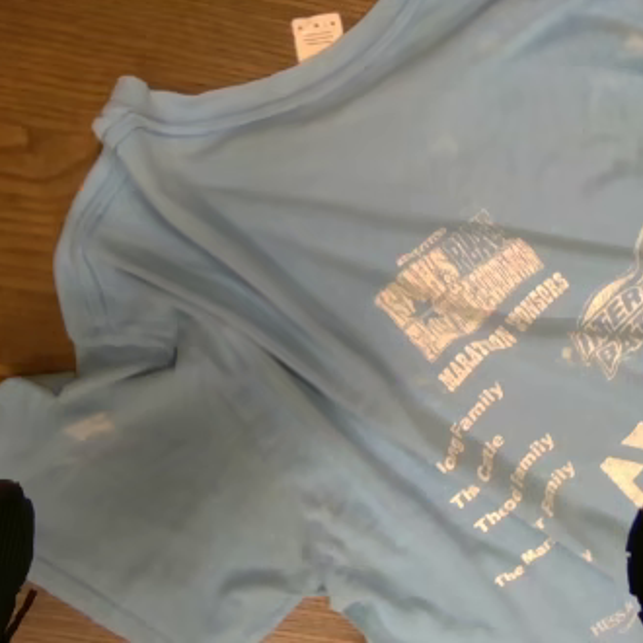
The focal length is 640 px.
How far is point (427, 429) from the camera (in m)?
0.35
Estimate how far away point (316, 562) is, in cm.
34.2
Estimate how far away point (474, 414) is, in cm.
35.0
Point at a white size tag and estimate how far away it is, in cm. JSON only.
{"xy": [318, 30], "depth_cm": 33.4}
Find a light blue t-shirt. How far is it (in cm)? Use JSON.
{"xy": [435, 254], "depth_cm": 34.4}
